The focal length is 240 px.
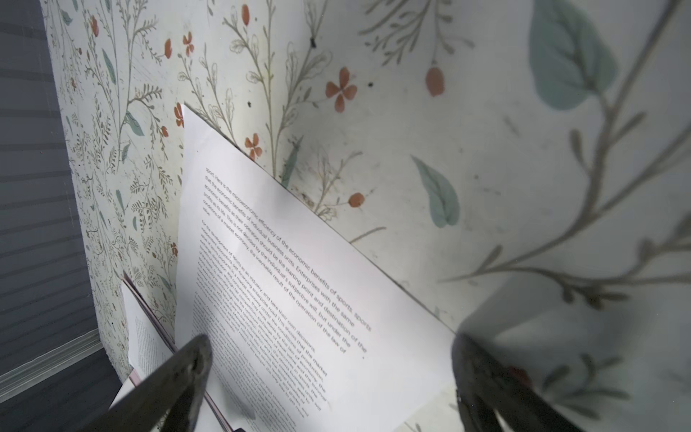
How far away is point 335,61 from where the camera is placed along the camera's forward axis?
9.6 cm

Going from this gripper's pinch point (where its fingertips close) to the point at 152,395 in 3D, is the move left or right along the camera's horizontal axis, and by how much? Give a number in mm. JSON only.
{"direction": "left", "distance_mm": 47}

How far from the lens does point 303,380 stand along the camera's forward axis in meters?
0.16

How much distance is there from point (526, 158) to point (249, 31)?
0.415ft

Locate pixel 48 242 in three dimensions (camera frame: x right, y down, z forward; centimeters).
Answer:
(-60.7, 6.5, 51.6)

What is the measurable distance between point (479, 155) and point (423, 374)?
9.0 centimetres

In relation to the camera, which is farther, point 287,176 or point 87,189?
point 87,189

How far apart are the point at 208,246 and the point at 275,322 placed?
8.2 cm

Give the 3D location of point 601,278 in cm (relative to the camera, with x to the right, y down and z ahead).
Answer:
(7.4, 1.8, 6.7)

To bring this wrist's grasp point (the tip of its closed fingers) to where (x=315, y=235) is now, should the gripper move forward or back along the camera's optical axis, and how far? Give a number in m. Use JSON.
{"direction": "forward", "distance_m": 0.031}

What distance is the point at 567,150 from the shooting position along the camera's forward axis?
6.4cm

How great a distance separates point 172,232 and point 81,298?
726 millimetres

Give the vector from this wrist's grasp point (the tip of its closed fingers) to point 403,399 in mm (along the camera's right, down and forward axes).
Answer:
(35, 35, 23)

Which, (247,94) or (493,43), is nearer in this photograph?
(493,43)

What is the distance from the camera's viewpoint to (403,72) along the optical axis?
0.08 metres

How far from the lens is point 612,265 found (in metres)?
0.07

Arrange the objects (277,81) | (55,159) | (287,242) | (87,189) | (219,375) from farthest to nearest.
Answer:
(55,159)
(87,189)
(219,375)
(287,242)
(277,81)

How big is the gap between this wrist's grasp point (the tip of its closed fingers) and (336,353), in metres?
0.05

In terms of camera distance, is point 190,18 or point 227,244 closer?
point 190,18

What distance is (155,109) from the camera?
0.19m

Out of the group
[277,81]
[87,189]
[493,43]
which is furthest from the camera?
[87,189]

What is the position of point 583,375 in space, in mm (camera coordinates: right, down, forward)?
(77, 47, 74)

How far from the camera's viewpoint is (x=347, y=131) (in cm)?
10.0

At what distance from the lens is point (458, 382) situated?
0.305 ft

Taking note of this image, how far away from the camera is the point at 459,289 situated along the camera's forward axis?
3.52 inches

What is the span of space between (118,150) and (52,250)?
0.49 m

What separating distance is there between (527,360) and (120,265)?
503mm
